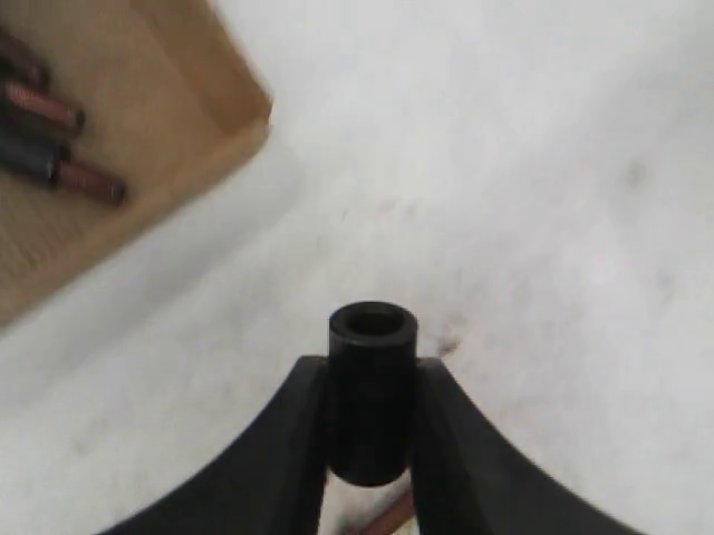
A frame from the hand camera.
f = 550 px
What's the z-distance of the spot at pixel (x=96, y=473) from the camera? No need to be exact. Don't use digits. Eight inches.
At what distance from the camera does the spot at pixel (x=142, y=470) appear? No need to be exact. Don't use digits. Eight inches.
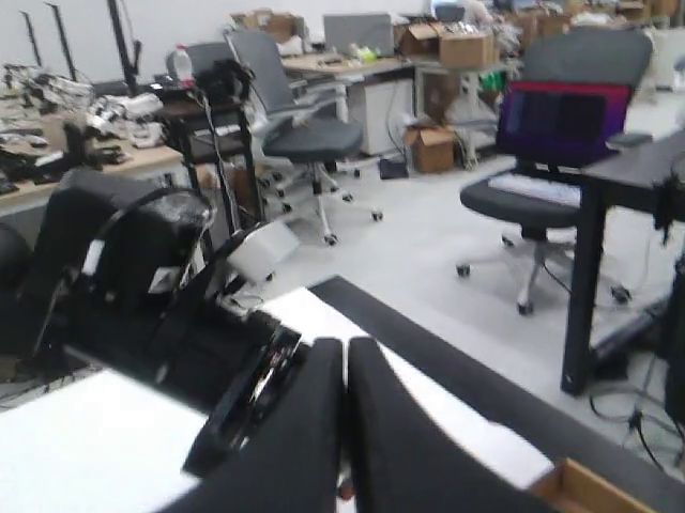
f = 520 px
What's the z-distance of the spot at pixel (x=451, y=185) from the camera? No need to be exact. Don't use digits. One hundred twenty-four inches.
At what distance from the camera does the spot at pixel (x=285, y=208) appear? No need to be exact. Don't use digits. One hundred eighteen inches.
